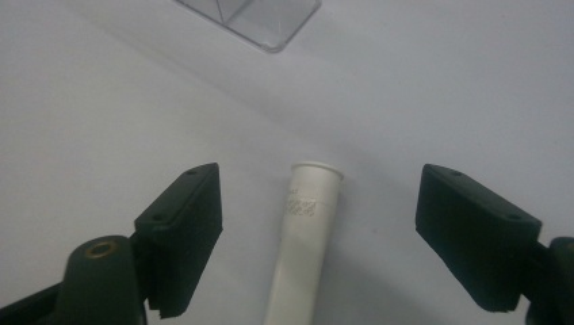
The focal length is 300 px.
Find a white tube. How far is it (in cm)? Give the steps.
Position in the image: (302, 256)
Edge pixels: (280, 241), (325, 250)
Size in the image = √((325 − 280)² + (250 − 241)²) = 46 px
True size ≈ 2.0 cm
Depth = focal length × true size / size in the image = 300 × 2.0 / 46 = 13.0 cm
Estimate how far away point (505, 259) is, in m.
0.07
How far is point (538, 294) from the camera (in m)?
0.06
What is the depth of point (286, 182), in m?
0.16
